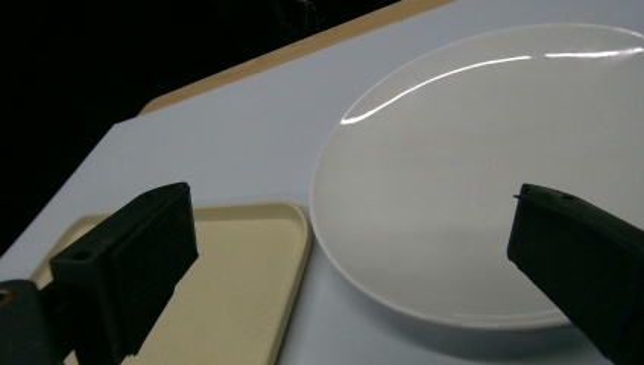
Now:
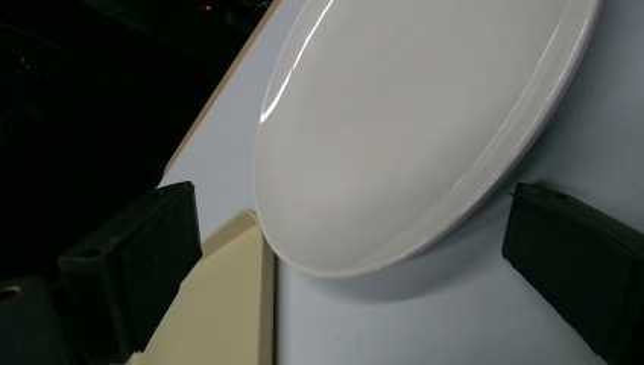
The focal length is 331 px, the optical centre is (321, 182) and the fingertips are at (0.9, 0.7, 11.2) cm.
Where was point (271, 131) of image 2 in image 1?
[349, 138]
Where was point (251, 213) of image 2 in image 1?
[294, 206]
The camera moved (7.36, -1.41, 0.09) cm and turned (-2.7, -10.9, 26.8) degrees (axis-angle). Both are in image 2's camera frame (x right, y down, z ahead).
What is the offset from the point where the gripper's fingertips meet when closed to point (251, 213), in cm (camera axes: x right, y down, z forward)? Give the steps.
Same point in image 1: (294, 206)
Lens distortion: small
Corrected for the turn = (294, 206) rotated by (2.7, 10.9, -26.8) degrees = (365, 186)
Disparity in x = 365 - 251 = 114 px
Pixels from centre = 365 - 321 = 44 px
Depth = (focal length * move right - pixels from centre * move ahead) / disparity = (331 * 7.36 - 44 * 0.09) / 114 = (2436.16 - 3.96) / 114 = 2432.2 / 114 = 21.3 cm
Right of the camera = (x - centre x) * depth / focal length = (251 - 321) * 21.3 / 331 = -4.5 cm
Down from the camera = (y - centre y) * depth / focal length = (213 - 182) * 21.3 / 331 = 2.0 cm
From the fingertips = (right, down, depth) - fingertips = (-4.5, 2.0, 21.3) - (0.9, 0.7, 11.2) = (-5.4, 1.3, 10.1) cm
Between the fingers? no
